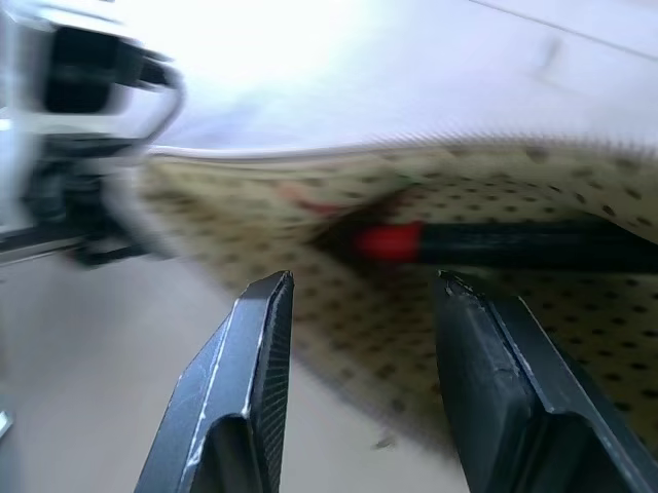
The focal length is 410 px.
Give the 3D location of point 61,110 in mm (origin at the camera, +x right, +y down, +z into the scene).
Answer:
(-122, -63, 186)

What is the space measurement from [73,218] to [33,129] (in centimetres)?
4.4

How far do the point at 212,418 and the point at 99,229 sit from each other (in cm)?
16.6

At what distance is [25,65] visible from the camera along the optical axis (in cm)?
16.5

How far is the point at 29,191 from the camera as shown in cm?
18.6

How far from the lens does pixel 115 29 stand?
17.9 cm

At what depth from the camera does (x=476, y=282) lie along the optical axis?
0.080 m

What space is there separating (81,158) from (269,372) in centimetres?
17.1

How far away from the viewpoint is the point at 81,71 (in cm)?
17.7

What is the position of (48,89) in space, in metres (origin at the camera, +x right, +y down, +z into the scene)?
(-0.121, -0.068, 0.176)

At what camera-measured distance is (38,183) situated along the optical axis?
0.611 feet

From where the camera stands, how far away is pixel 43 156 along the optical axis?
18.6 cm

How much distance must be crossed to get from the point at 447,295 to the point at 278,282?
0.035 meters

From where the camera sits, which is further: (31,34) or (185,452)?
(31,34)

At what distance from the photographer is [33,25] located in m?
0.159

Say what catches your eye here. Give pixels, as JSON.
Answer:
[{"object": "red marker", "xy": [392, 241]}]

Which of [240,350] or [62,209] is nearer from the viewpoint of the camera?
[240,350]
